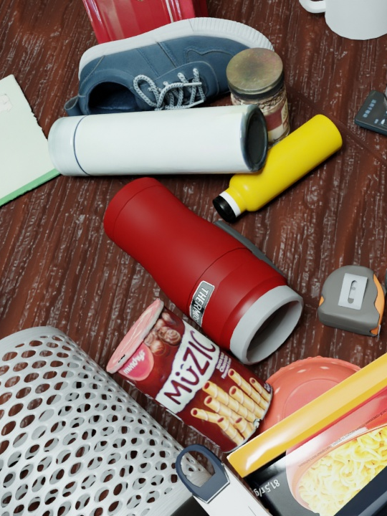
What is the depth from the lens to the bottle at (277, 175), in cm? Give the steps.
Edges: (218, 213), (335, 125)
True size across the line of sight ≈ 15.0 cm
Apparent size = sqrt((335 - 218)^2 + (213 - 125)^2) = 146 px
Focal length ≈ 660 px
Distance from the camera = focal length * true size / apparent size = 660 * 15.0 / 146 = 67.8 cm
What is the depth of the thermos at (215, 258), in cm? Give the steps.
Edges: (124, 185), (283, 343)
True size across the line of sight ≈ 21.1 cm
Apparent size = sqrt((283 - 124)^2 + (343 - 185)^2) = 224 px
Distance from the camera = focal length * true size / apparent size = 660 * 21.1 / 224 = 62.2 cm
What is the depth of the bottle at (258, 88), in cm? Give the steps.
Edges: (258, 47), (270, 145)
True size across the line of sight ≈ 10.1 cm
Apparent size = sqrt((270 - 258)^2 + (145 - 47)^2) = 99 px
Distance from the camera = focal length * true size / apparent size = 660 * 10.1 / 99 = 67.3 cm
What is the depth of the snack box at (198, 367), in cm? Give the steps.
Edges: (126, 332), (259, 425)
True size across the line of sight ≈ 13.4 cm
Apparent size = sqrt((259 - 126)^2 + (425 - 332)^2) = 162 px
Distance from the camera = focal length * true size / apparent size = 660 * 13.4 / 162 = 54.6 cm
